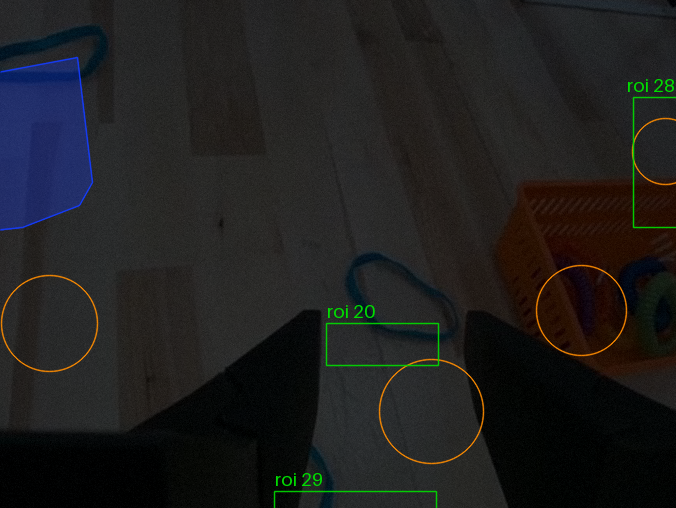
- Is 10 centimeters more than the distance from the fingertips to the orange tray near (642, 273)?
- Nope
